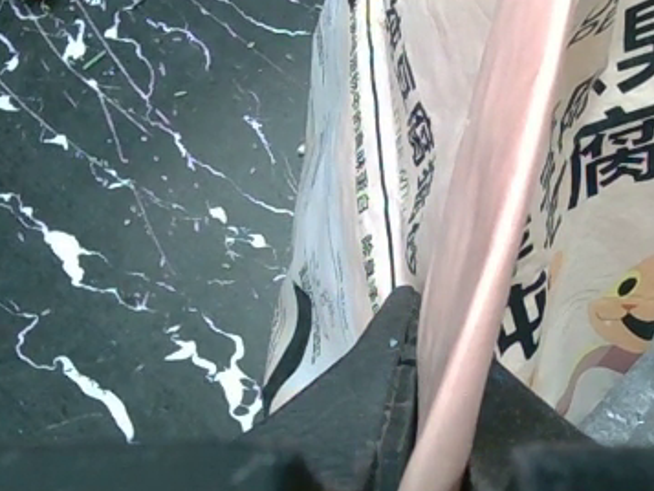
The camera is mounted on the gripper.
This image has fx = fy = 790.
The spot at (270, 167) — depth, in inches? I'd say 14.6 inches.
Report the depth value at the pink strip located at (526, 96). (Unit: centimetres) The depth is 8.8 centimetres.
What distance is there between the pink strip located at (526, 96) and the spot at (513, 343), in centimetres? Roughly 9.2 centimetres.
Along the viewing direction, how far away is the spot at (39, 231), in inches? Around 14.7 inches.
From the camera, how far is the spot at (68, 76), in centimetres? I'd say 39.0 centimetres.
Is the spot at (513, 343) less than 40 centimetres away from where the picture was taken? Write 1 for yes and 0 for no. 1
